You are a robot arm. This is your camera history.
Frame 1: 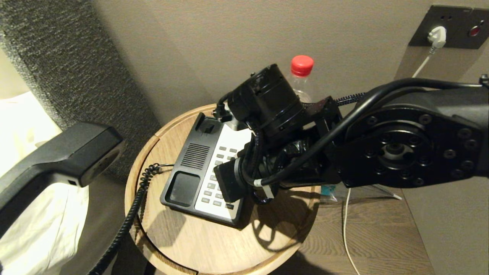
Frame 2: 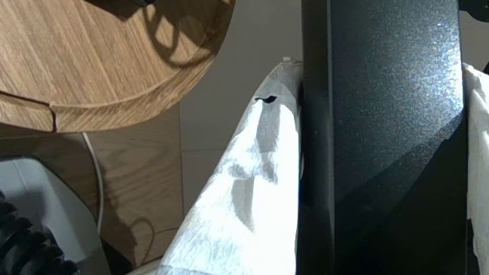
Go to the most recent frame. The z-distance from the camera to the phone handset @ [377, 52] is 9.3 cm.
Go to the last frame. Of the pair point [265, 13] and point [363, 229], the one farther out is point [265, 13].
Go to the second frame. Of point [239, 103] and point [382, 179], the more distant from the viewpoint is point [239, 103].
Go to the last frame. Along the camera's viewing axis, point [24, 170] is 71.1 cm out.
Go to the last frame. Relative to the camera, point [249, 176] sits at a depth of 8.1 cm.
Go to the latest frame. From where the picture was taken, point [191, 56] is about 44.0 cm away.
